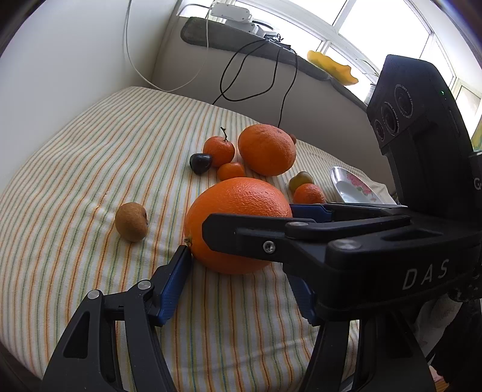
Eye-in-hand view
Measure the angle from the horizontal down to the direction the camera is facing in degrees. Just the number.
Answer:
40
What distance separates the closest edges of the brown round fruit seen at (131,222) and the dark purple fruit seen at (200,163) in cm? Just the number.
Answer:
8
